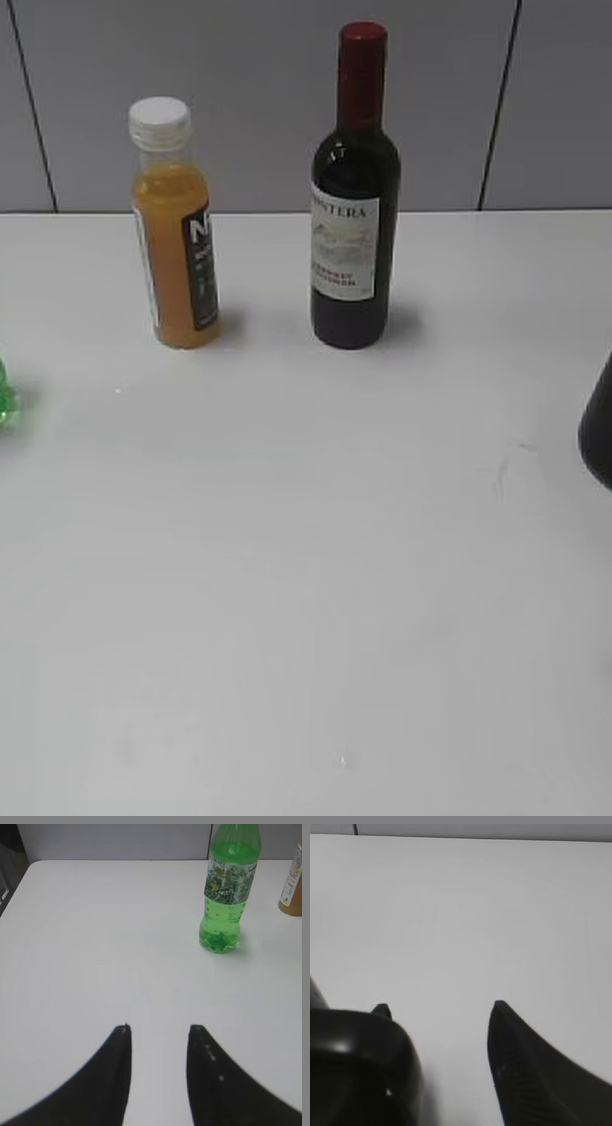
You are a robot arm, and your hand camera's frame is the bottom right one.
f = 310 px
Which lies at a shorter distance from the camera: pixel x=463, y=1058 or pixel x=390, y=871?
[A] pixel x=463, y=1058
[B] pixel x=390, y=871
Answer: A
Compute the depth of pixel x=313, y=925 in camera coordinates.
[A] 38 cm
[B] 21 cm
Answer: B
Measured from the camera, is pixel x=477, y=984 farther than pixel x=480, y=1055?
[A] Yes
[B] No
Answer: A
